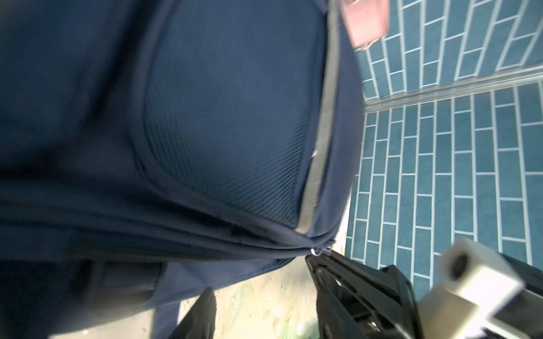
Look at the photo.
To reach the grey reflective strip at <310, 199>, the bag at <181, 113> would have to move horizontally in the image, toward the right.
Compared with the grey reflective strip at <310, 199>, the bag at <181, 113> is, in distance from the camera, closer.
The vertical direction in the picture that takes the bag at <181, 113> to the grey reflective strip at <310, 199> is down.
